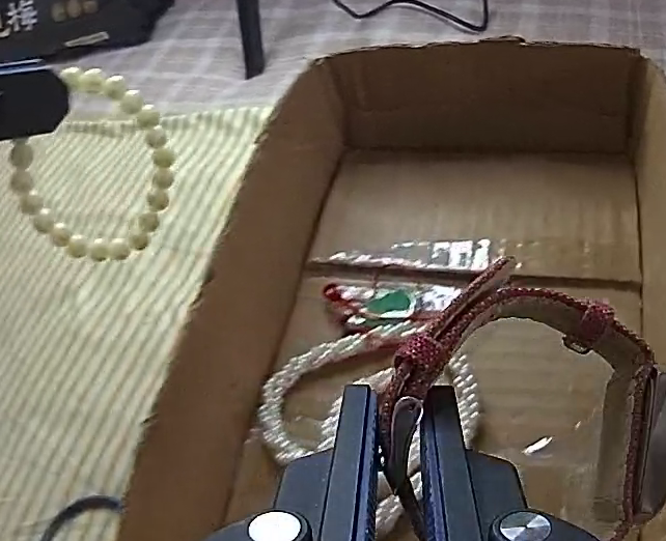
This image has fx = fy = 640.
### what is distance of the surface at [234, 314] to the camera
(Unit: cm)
25.2

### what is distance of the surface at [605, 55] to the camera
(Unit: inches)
10.2

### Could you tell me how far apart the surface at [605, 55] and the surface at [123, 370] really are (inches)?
10.7

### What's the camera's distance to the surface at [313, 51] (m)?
0.430

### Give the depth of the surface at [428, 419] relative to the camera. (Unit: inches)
4.2

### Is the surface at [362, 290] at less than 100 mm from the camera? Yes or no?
no

